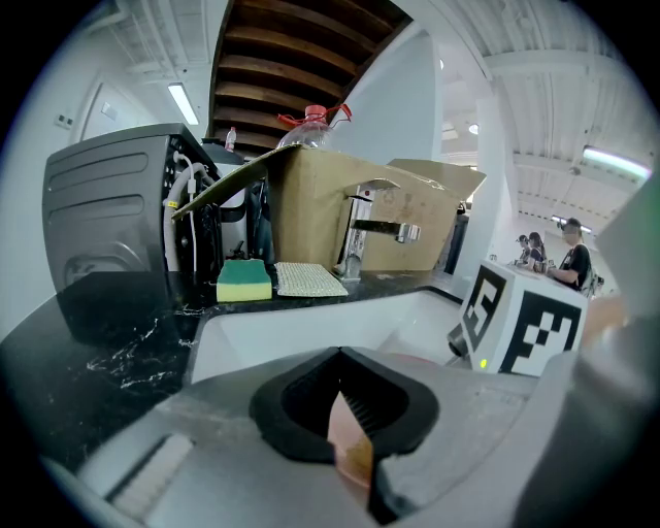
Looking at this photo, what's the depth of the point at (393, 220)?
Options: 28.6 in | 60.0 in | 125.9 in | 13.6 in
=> 13.6 in
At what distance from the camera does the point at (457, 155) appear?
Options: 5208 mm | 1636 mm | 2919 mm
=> 2919 mm
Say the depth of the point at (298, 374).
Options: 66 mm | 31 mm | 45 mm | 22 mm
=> 66 mm
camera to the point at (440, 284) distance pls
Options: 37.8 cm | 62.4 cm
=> 37.8 cm
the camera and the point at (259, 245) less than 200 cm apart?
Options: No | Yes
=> Yes
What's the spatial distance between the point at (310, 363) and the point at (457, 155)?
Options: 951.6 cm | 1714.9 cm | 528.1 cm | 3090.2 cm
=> 528.1 cm
